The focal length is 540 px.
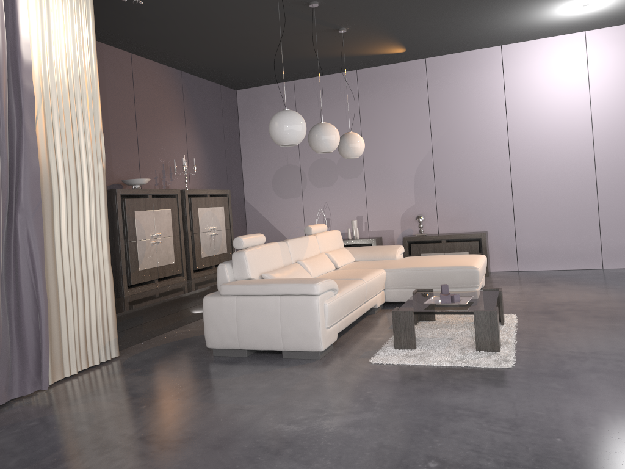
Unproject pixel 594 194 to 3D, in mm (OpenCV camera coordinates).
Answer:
(3556, -167, 6810)

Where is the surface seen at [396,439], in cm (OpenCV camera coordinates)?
(37, 102, 237)

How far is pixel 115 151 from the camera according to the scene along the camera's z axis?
19.5 ft

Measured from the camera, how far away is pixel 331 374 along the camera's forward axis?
11.0ft

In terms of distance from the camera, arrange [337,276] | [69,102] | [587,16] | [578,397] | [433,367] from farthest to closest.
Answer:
[587,16]
[337,276]
[69,102]
[433,367]
[578,397]

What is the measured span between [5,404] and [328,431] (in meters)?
2.06

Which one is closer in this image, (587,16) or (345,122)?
(587,16)

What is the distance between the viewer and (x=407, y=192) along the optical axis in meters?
7.67

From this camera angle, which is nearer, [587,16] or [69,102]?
[69,102]

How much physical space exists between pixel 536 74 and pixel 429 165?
5.88 feet

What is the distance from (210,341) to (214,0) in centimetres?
304

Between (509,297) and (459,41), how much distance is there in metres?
3.31

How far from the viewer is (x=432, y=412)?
2.64m

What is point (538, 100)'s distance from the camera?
7.01m

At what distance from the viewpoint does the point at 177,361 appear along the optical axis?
12.9 feet

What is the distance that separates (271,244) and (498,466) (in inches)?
112

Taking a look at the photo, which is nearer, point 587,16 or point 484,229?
point 587,16

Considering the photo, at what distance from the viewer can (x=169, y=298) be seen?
5047 millimetres

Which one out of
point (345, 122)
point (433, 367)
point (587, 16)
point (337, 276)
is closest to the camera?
point (433, 367)

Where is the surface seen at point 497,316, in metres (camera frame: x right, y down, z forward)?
(1.20, 0.71, 3.53)

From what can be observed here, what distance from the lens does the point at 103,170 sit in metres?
4.16

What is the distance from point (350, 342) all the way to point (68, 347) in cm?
200

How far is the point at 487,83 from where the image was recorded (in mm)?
7235
